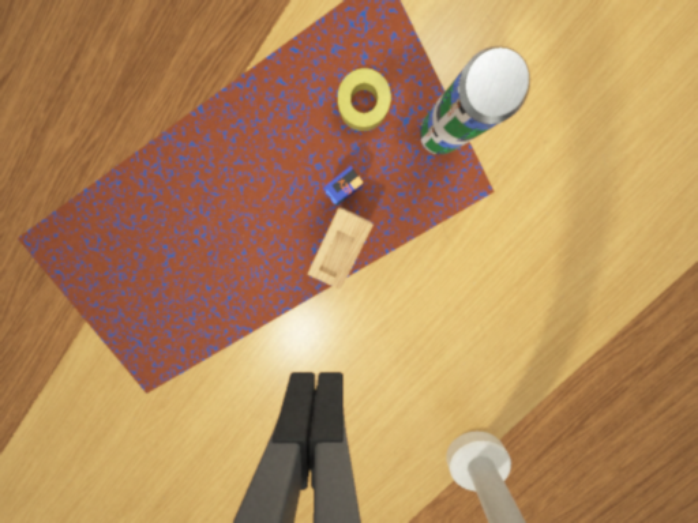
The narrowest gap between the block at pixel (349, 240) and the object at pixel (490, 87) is 11 centimeters.
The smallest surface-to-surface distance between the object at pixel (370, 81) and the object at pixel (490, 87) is 4 centimeters.
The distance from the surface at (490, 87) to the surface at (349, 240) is 17 centimeters.
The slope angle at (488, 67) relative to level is 0 deg.
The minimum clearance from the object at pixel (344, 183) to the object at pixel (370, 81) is 5 centimeters.
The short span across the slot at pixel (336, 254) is 2 centimeters.
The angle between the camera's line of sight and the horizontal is 79 deg.
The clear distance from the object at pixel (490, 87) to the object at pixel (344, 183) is 9 centimeters.
